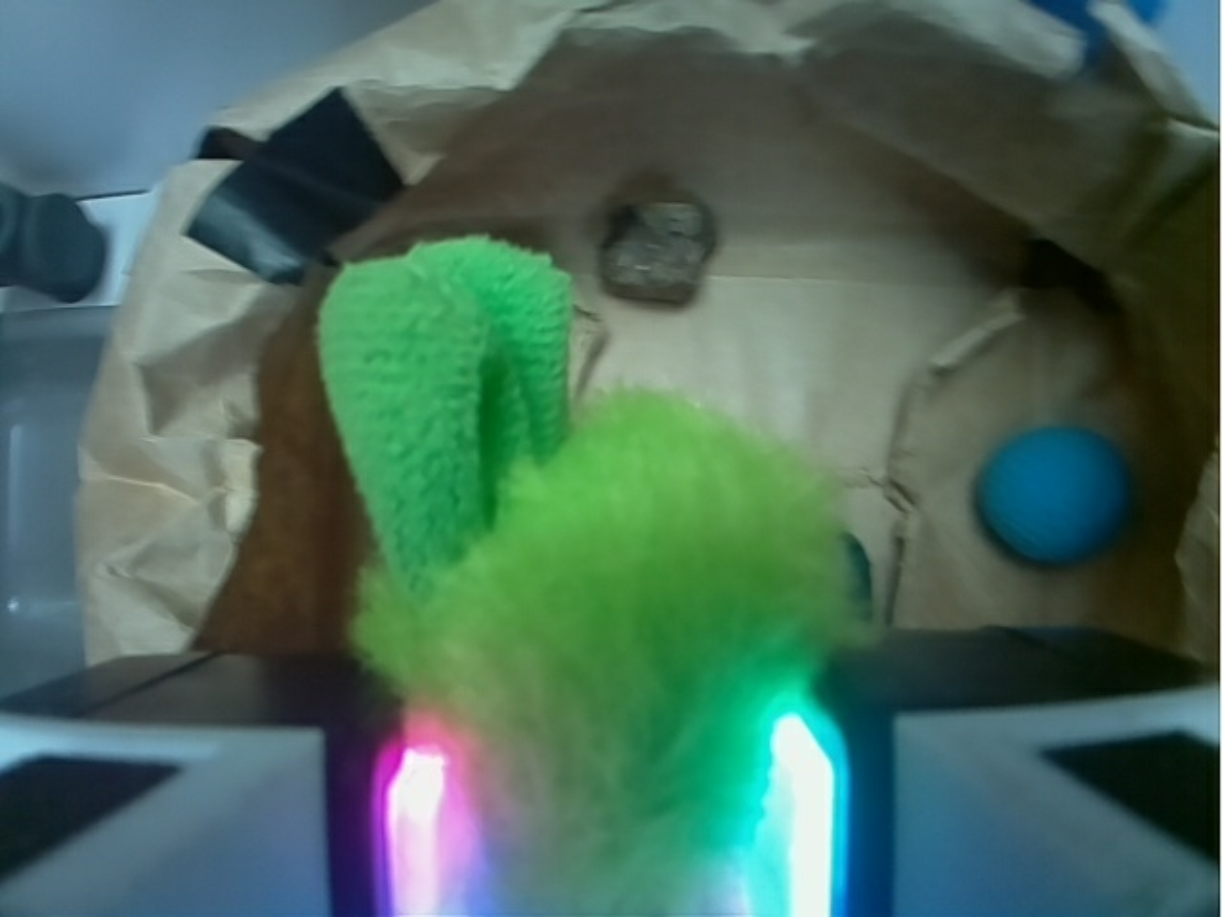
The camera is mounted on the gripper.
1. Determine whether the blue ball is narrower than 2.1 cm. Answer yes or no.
No.
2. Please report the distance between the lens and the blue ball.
17 cm.
